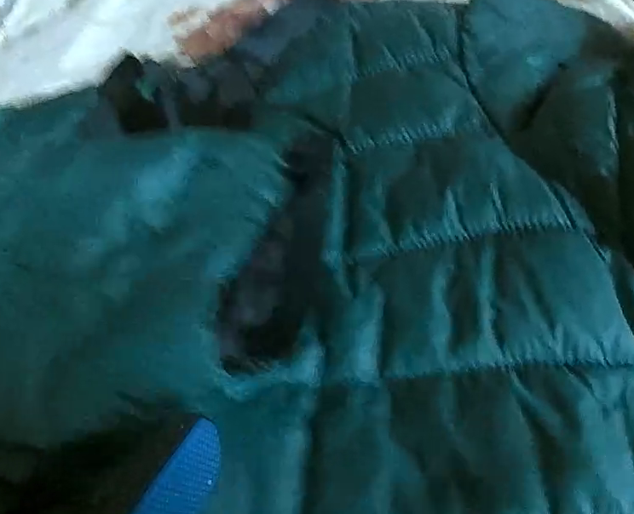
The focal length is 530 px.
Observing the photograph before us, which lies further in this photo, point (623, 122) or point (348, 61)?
point (348, 61)

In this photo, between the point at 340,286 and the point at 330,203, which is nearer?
the point at 340,286

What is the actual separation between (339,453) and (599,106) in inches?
5.62

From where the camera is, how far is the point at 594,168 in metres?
0.15

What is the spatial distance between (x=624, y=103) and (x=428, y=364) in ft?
0.36

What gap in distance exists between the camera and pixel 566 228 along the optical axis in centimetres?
15.6

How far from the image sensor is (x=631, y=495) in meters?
0.10

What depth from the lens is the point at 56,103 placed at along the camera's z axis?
33.3 cm

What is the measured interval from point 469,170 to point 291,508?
0.423 ft

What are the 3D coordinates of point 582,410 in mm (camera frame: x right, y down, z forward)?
(69, 42, 123)

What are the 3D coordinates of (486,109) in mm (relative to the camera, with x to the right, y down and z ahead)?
(67, -61, 201)

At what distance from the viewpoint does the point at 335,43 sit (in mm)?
262

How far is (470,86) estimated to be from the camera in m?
0.21

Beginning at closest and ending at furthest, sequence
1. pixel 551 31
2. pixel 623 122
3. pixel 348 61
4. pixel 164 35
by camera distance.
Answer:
pixel 623 122 → pixel 551 31 → pixel 348 61 → pixel 164 35

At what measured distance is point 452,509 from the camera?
0.12m

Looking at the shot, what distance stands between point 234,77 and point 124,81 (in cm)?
9.3

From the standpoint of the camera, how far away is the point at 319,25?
27.7cm

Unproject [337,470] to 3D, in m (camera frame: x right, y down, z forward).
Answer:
(0.004, 0.058, 0.137)

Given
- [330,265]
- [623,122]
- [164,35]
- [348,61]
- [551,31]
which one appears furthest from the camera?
[164,35]

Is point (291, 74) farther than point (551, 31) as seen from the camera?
Yes

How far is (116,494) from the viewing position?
8.1cm

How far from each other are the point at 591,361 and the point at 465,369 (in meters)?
0.04

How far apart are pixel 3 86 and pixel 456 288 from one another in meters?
0.59
